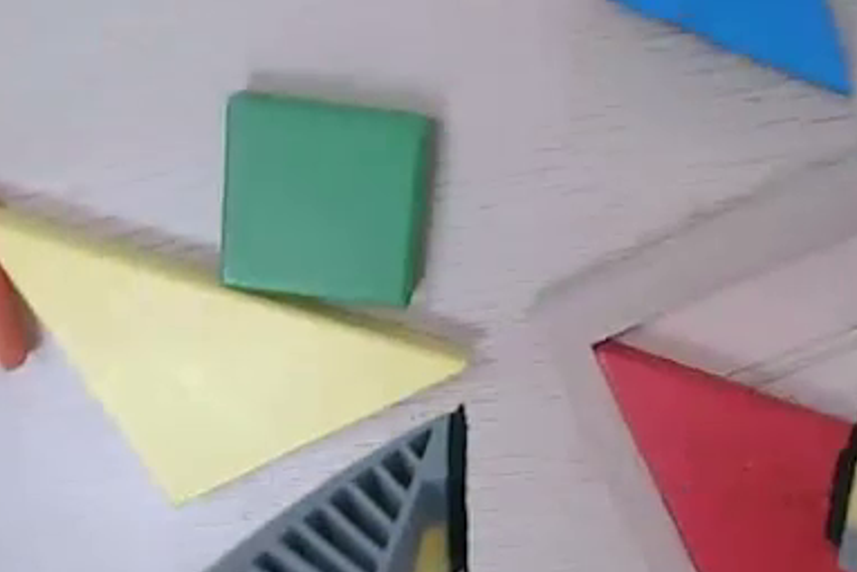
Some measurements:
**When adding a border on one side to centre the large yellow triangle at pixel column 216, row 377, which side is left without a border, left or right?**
Right.

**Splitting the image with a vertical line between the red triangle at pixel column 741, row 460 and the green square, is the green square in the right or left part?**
Left.

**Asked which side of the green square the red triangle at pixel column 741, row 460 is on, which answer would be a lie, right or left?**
Left.

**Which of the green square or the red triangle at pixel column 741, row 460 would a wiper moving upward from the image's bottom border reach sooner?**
The red triangle.

